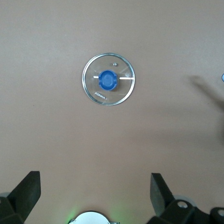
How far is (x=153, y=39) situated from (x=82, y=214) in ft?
2.22

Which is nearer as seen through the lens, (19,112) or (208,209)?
(19,112)

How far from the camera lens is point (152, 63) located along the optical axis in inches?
24.12

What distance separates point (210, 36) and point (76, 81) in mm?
451

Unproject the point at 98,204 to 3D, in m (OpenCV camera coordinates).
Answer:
(-0.052, 0.354, 0.708)

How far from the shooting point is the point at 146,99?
24.97 inches

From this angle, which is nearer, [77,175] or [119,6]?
[119,6]

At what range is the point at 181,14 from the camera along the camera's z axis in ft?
1.92

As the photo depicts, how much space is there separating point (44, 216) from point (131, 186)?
362 millimetres

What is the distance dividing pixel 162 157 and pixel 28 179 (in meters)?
0.60

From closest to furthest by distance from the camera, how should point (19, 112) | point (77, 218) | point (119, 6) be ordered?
point (119, 6) < point (19, 112) < point (77, 218)

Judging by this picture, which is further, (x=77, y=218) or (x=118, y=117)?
(x=77, y=218)

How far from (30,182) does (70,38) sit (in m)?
0.56

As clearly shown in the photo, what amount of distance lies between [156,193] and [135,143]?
536 millimetres

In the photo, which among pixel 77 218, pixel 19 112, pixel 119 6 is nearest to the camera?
pixel 119 6

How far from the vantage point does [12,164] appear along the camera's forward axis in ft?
2.24

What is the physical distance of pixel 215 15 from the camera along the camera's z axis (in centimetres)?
58.4

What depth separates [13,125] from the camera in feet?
2.15

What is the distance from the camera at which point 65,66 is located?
2.022 feet

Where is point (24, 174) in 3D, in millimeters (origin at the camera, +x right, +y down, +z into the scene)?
(-328, 232, 689)

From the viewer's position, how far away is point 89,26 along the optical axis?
59.3 cm

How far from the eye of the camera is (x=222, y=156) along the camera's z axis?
668mm

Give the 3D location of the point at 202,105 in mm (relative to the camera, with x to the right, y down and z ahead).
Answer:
(304, -23, 636)
